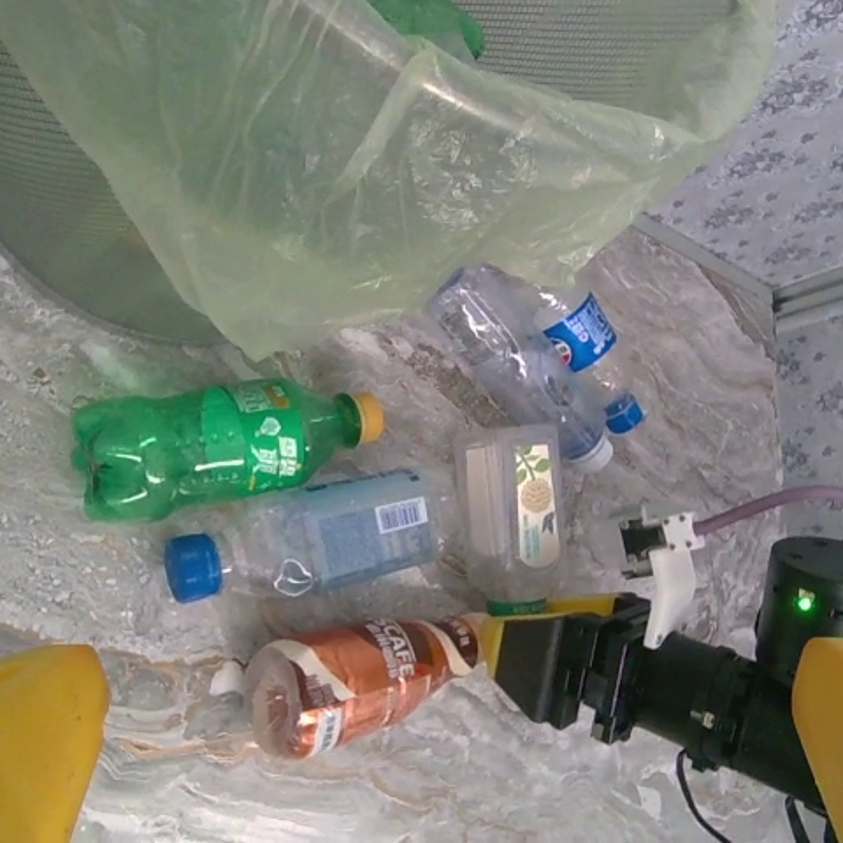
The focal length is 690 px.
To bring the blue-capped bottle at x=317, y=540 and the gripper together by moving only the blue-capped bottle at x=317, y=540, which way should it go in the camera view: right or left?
Right.
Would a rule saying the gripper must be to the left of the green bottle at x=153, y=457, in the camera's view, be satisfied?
No.
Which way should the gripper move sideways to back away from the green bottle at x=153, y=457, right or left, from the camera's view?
Right.
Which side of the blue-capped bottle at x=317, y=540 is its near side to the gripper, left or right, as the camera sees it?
Right.
